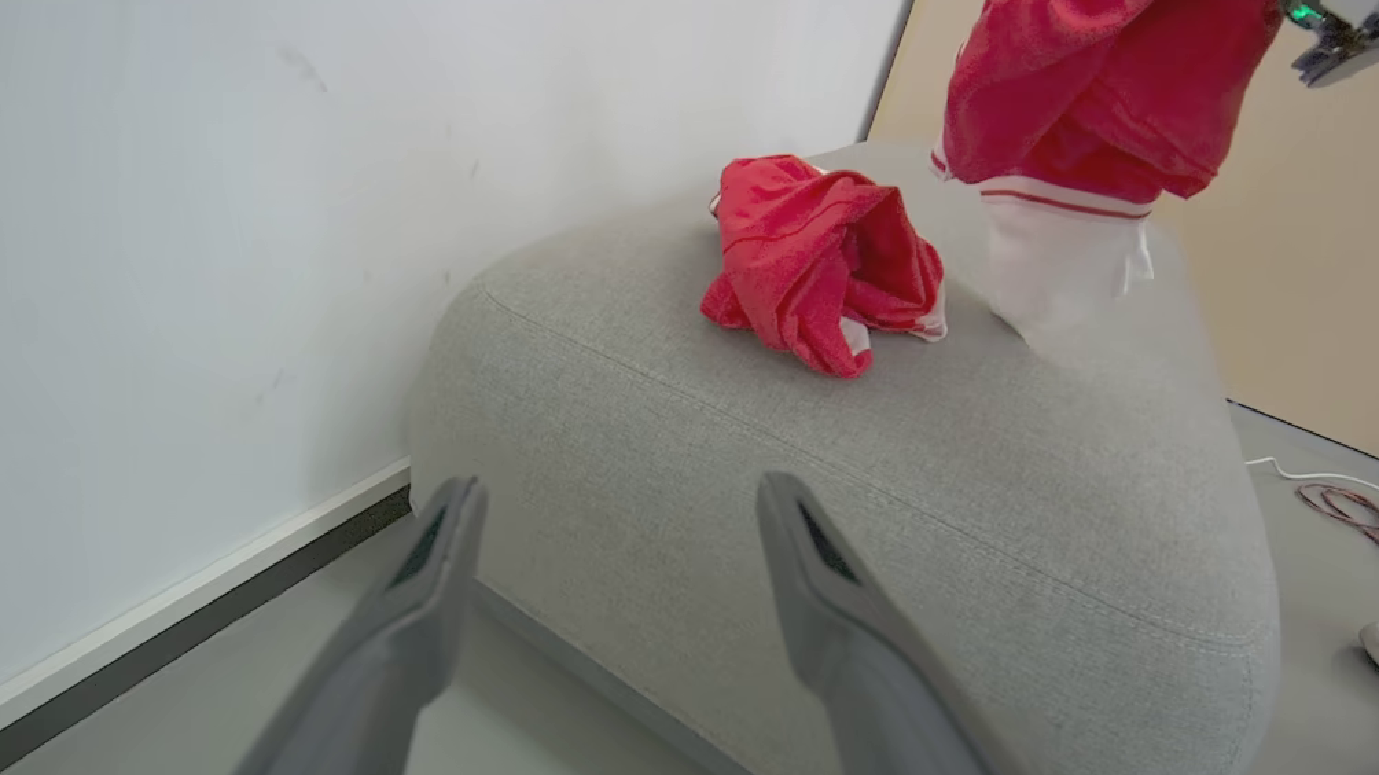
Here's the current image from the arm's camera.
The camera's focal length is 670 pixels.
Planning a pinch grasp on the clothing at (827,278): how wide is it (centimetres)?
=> Approximately 10.7 cm.
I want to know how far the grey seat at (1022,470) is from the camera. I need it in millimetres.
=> Approximately 356 mm.
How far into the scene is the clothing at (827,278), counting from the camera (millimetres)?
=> Approximately 381 mm.
